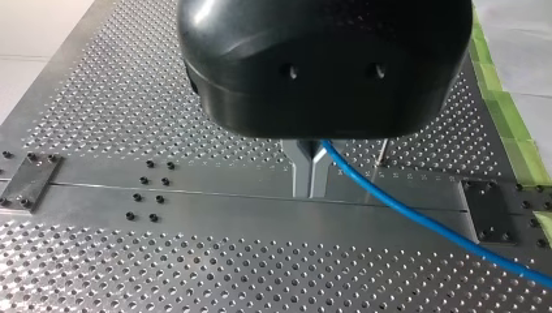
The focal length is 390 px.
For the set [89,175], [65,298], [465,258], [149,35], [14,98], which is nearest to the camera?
[65,298]

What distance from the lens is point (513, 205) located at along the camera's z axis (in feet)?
1.781

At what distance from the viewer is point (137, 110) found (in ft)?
2.143

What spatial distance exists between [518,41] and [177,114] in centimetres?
71.2

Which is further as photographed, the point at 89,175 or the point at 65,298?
the point at 89,175

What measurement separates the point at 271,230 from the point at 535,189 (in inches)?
14.95

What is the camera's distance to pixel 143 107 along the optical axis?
0.658 meters

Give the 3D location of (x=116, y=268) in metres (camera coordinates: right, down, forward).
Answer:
(-0.195, 0.118, 0.472)

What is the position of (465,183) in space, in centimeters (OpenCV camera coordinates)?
(26.0, 2.0, 55.9)

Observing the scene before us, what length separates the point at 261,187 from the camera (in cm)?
55.4

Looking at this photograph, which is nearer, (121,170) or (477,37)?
(121,170)

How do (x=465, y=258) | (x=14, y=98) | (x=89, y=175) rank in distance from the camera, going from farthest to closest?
1. (x=14, y=98)
2. (x=89, y=175)
3. (x=465, y=258)

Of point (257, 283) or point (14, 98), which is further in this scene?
point (14, 98)

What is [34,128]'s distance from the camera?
620 mm

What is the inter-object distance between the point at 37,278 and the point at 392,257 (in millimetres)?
423

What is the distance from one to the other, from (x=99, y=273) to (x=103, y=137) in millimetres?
231

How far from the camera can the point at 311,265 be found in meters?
0.479

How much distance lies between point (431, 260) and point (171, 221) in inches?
13.06

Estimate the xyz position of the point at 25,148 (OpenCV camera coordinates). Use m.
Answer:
(-0.381, -0.031, 0.592)

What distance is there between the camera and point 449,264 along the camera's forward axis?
1.590 ft

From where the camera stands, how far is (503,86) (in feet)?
2.338

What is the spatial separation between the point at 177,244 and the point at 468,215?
1.251 feet

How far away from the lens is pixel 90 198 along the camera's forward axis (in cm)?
53.6
